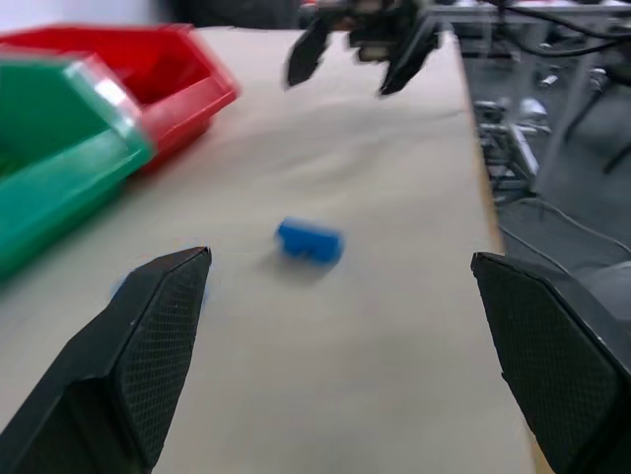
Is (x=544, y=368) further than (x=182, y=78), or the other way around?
(x=182, y=78)

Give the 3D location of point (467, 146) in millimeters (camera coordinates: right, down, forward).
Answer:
(119, -72, 298)

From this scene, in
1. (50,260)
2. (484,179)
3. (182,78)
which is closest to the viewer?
(50,260)

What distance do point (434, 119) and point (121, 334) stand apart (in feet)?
1.105

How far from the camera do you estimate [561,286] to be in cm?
7.1

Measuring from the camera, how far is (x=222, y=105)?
0.322m

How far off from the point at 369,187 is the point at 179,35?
211 mm

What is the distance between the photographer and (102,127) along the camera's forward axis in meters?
0.236

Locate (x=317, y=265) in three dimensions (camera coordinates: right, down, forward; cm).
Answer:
(0.2, 1.3, 19.6)

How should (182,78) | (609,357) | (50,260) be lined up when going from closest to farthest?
1. (609,357)
2. (50,260)
3. (182,78)

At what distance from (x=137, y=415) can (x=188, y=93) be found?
0.923 ft

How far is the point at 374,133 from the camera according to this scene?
0.323m

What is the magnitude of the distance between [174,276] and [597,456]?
0.079 metres

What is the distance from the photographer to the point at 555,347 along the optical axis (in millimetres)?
67

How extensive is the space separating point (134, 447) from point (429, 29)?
1.021ft

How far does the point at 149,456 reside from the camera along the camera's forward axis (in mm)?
64

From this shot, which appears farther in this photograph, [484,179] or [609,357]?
[484,179]

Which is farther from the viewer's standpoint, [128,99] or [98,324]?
[128,99]

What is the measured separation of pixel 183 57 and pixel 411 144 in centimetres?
20.1

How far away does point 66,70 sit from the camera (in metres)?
0.227

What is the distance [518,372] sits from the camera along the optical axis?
0.259ft

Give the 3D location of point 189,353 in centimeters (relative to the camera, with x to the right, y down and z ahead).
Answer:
(-2.7, 2.5, 8.4)

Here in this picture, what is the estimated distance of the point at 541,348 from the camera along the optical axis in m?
0.071
